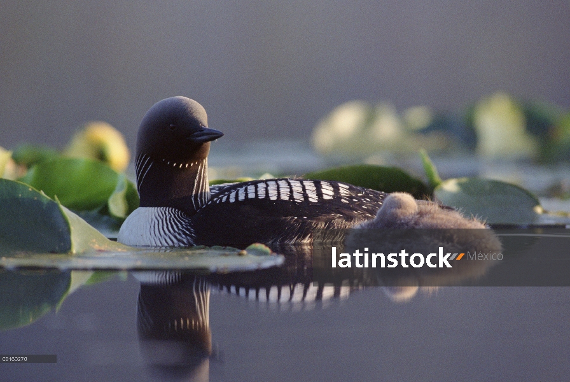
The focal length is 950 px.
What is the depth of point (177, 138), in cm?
136.6
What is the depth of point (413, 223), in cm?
128.7
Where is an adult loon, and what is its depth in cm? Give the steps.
Location: (228, 204)
Edge pixels: (137, 171), (373, 217)
Apparent size = sqrt((373 - 137)^2 + (217 - 171)^2) = 240 px
Actual size ≈ 34.7 cm
Depth = focal length * actual size / apparent size = 950 * 34.7 / 240 = 137.4 cm
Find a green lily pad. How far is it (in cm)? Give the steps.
Location: (375, 178)
Edge pixels: (305, 174), (427, 186)
Apparent size = sqrt((427 - 305)^2 + (186 - 174)^2) = 123 px
Actual size ≈ 20.5 cm
Depth = focal length * actual size / apparent size = 950 * 20.5 / 123 = 158.3 cm
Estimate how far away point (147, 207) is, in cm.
139.3
